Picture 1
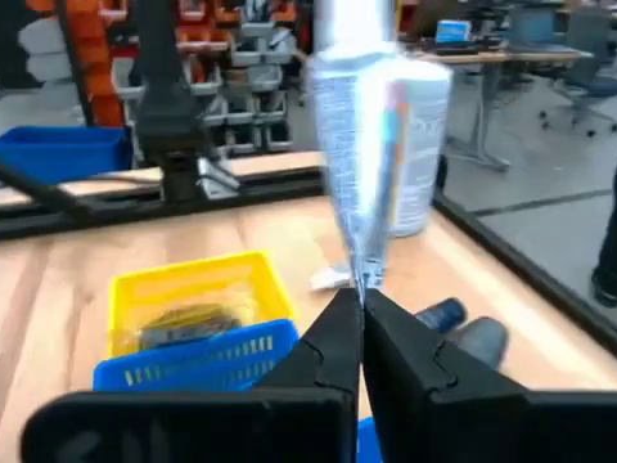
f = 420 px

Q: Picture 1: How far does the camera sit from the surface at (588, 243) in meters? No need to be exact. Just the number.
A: 2.1
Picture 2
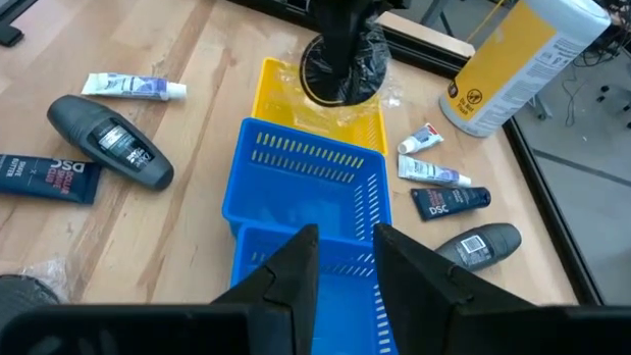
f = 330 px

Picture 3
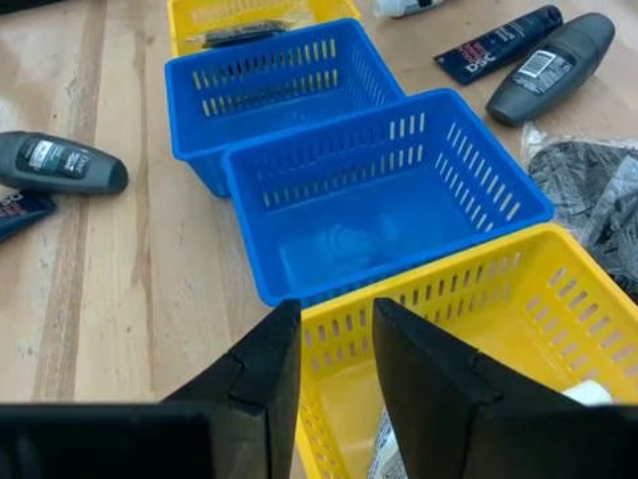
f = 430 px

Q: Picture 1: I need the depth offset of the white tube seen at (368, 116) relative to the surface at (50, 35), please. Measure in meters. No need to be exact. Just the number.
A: -2.2
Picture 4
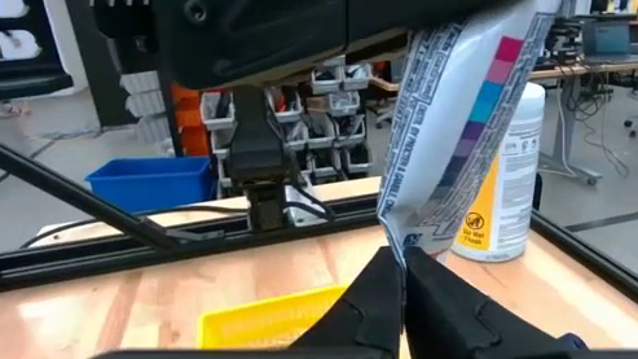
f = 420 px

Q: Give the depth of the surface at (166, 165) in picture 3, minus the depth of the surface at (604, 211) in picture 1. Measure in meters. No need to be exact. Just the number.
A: -2.1
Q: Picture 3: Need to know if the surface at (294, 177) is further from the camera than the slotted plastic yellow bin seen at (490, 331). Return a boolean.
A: True
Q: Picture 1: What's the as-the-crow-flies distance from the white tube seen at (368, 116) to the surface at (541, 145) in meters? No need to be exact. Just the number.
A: 3.8
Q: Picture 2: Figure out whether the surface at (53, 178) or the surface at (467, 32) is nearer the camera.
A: surface at (53, 178)
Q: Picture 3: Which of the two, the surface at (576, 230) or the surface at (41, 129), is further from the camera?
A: surface at (41, 129)
